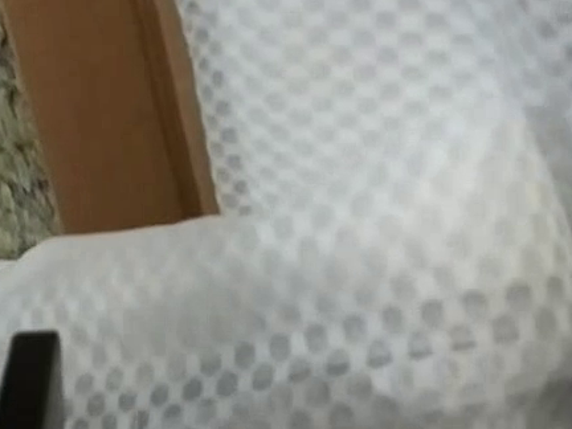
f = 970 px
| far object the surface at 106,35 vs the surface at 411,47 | surface at 106,35 |
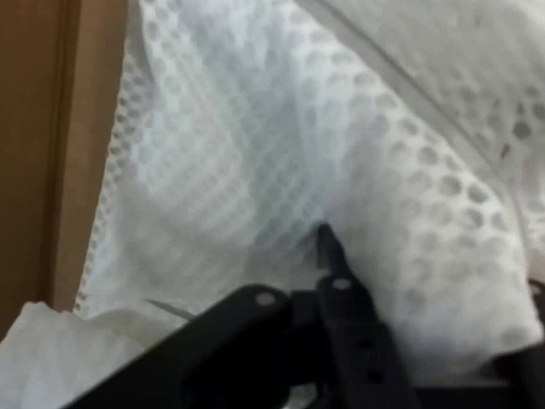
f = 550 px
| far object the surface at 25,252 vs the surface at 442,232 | surface at 25,252 |
